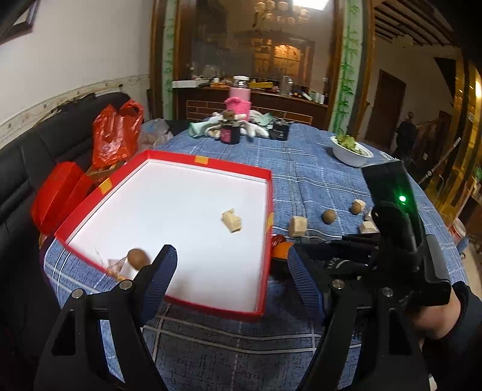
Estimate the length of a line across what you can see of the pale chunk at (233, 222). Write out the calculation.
Physical size ~ 2.7 cm
Opposite edges: (224, 211), (240, 230)
Size in the image = sqrt((240 - 224)**2 + (230 - 211)**2) = 25 px
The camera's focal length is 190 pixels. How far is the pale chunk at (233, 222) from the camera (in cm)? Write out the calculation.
Depth = focal length * physical size / size in the image = 190 * 2.7 / 25 = 20.5 cm
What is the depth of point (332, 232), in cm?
22.1
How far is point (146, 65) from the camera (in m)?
1.112
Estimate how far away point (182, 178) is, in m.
0.279
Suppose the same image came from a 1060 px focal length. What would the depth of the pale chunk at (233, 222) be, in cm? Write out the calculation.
Depth = focal length * physical size / size in the image = 1060 * 2.7 / 25 = 114.5 cm
